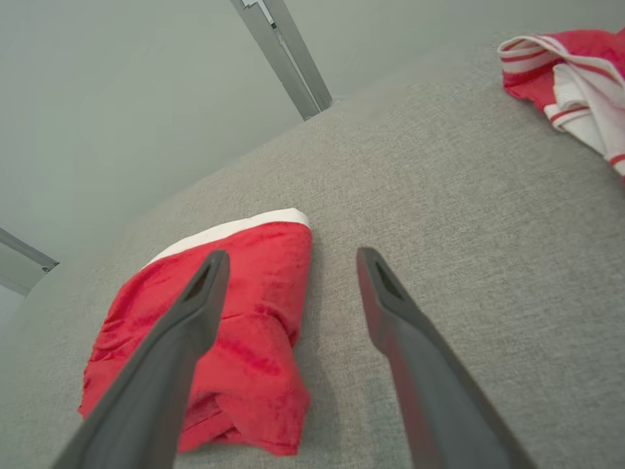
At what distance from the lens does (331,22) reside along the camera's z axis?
0.572m

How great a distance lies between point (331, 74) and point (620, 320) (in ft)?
2.032

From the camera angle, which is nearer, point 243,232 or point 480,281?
point 480,281

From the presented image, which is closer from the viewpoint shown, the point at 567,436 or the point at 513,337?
the point at 567,436

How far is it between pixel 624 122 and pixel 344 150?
0.610 ft

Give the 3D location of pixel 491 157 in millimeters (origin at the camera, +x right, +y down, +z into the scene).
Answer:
(116, -50, 219)

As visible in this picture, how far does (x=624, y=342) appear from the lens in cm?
13.7

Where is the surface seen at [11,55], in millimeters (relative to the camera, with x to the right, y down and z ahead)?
(-588, -354, 544)

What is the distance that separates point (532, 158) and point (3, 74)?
893mm

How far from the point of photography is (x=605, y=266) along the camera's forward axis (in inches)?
6.10

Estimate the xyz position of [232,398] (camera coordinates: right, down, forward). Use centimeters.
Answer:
(-3.7, 7.6, 14.5)

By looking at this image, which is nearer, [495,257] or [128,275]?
[495,257]

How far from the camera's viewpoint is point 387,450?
15.0 cm

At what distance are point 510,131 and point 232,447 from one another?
268 millimetres

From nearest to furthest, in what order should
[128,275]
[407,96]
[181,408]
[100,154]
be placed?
1. [181,408]
2. [407,96]
3. [128,275]
4. [100,154]

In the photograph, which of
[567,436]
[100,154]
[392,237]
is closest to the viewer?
[567,436]

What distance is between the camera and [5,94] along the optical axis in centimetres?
59.9

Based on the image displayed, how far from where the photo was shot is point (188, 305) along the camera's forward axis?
0.082m

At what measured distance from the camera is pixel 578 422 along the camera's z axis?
5.10 inches

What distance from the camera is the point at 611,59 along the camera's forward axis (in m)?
0.188

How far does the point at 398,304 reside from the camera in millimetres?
85

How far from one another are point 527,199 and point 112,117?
2.521 ft

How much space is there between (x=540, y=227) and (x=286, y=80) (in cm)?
58.0
